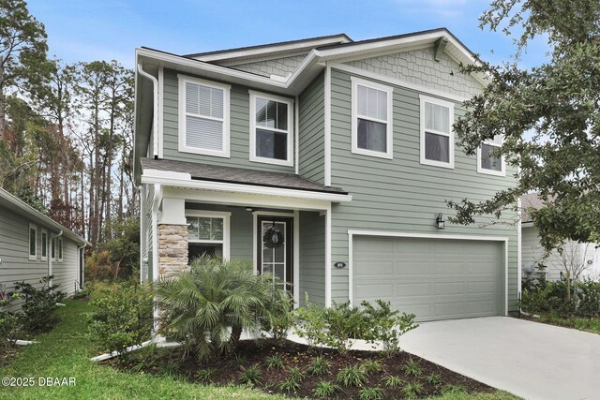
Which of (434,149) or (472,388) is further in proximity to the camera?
(434,149)

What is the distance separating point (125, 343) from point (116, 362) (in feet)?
1.37

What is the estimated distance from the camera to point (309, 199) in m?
7.49

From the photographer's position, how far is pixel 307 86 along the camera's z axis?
8969 mm

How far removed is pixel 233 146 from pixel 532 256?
10.8m

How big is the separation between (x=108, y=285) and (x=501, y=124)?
17.9 metres

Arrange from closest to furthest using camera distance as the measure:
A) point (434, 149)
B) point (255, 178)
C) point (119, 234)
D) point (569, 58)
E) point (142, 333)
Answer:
point (569, 58), point (142, 333), point (255, 178), point (434, 149), point (119, 234)

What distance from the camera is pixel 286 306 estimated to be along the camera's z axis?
18.9ft

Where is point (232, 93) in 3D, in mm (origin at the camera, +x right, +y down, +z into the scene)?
(-1518, -2388, 8641)

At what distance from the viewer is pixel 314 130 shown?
855 centimetres

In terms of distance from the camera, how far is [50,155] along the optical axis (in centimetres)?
2223

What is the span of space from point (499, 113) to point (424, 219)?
4.12 metres

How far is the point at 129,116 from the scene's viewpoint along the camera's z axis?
2388 centimetres

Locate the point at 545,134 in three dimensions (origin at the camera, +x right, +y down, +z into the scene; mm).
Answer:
(3402, -911, 5367)

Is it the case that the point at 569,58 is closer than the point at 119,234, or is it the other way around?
the point at 569,58

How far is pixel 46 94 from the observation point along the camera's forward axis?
68.9ft

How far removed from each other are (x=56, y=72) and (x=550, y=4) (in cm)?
2473

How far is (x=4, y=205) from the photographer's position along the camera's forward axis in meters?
8.52

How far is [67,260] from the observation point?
16.9 meters

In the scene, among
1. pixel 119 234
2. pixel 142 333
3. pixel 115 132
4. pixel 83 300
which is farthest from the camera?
pixel 115 132

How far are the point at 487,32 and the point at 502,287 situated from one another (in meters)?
6.70

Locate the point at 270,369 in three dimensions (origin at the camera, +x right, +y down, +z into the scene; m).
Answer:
(-0.39, 2.25, 5.12)

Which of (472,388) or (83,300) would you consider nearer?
(472,388)
